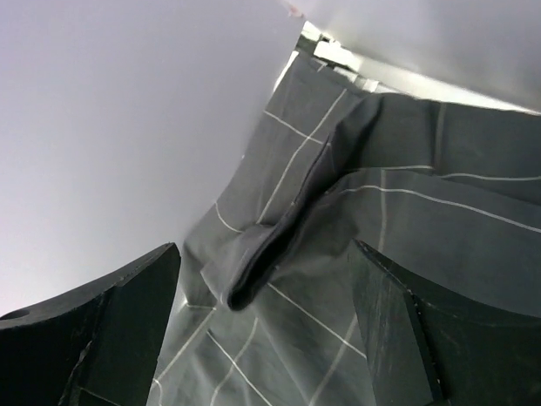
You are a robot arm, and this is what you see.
Q: I wonder if pixel 244,166 is further away from the camera than pixel 483,64.
(A) Yes
(B) No
A: A
Q: I wonder if pixel 256,219 is further away from the camera than pixel 314,253.
(A) No
(B) Yes
A: B
Q: I wonder if pixel 225,243 is further away from the camera than pixel 488,213.
(A) No
(B) Yes
A: B
Q: How far away from the viewer does pixel 361,58 sit?
(A) 413 millimeters
(B) 245 millimeters
A: B
Q: I'd like to know the distance between pixel 488,213 and pixel 483,64.
(A) 75 millimeters
(B) 11 millimeters
(C) 39 millimeters
(D) 21 millimeters
A: A
